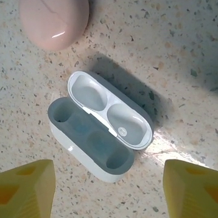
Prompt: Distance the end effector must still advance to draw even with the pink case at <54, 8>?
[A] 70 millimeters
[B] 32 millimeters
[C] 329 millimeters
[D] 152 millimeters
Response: A

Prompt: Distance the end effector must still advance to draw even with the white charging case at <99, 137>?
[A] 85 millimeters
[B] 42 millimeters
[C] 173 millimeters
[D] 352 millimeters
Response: B

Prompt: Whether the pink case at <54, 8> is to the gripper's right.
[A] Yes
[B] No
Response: B

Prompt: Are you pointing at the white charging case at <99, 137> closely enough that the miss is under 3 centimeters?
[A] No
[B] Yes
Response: B

